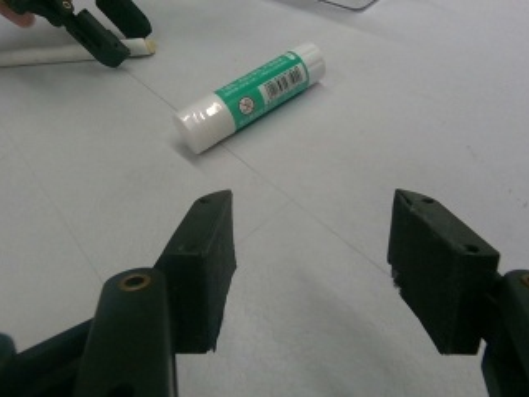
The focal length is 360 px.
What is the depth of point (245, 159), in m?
0.201
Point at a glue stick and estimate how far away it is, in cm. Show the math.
Position in the image: (223, 111)
Edges: (242, 78), (263, 113)
Size in pixels = sqrt((263 - 242)^2 + (113 - 78)^2) = 41 px
Actual size ≈ 2.3 cm
Distance = focal length * actual size / size in pixels = 360 * 2.3 / 41 = 20.2 cm
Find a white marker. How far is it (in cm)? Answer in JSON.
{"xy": [73, 53], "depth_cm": 28.5}
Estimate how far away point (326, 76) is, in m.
0.238
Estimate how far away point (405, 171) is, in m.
0.183
